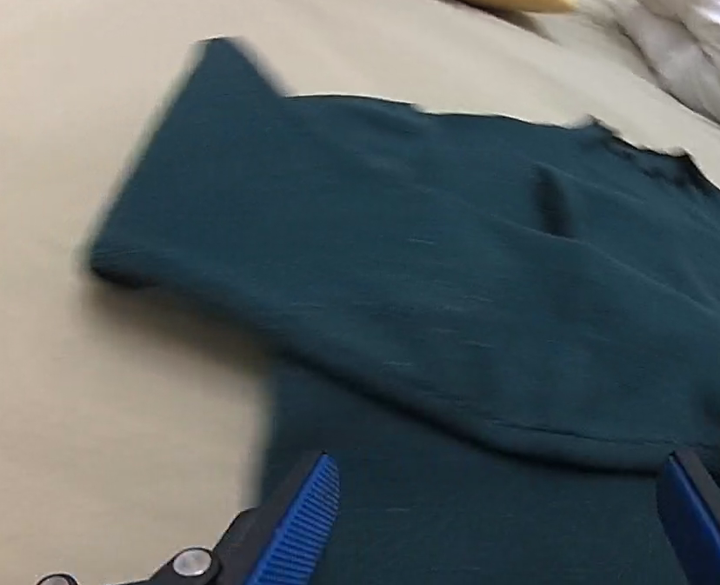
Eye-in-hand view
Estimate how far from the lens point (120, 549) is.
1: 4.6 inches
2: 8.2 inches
1: 4.6 inches
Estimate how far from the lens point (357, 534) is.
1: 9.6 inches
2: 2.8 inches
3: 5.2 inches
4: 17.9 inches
3: 5.2 inches
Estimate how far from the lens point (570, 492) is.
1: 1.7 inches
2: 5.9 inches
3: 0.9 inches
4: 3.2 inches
2: 5.9 inches
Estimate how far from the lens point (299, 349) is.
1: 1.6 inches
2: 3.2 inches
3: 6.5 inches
3: 6.5 inches
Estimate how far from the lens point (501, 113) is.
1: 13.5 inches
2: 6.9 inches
1: 13.5 inches
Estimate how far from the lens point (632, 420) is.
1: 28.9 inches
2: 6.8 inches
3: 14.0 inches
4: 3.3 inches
2: 6.8 inches
